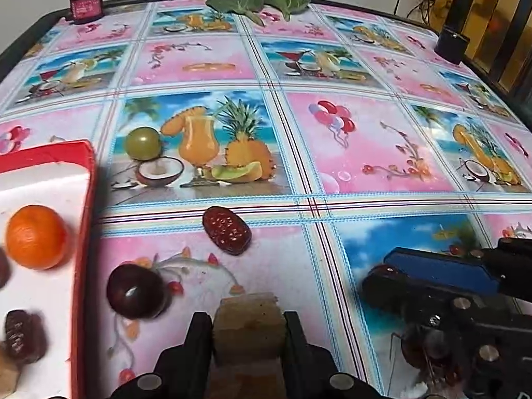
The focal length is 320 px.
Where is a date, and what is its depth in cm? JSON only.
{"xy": [227, 230], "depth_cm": 16.5}
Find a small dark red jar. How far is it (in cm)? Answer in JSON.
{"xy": [85, 6], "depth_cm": 37.7}
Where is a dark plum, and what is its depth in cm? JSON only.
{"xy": [134, 291], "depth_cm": 13.8}
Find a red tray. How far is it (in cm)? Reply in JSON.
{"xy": [87, 231], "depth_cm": 15.4}
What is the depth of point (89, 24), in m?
0.399
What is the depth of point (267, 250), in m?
0.180
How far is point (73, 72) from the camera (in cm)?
29.3
